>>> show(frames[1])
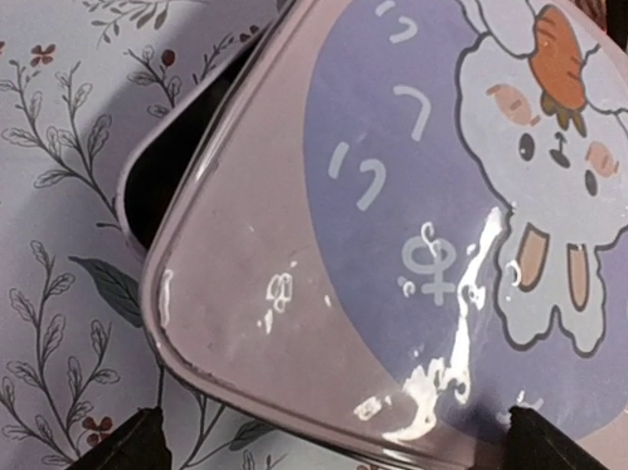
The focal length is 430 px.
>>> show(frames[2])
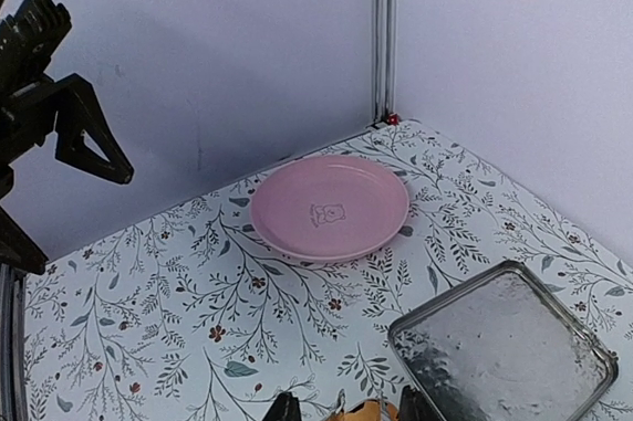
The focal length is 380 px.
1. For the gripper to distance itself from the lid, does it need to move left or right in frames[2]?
left
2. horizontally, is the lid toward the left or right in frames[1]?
right
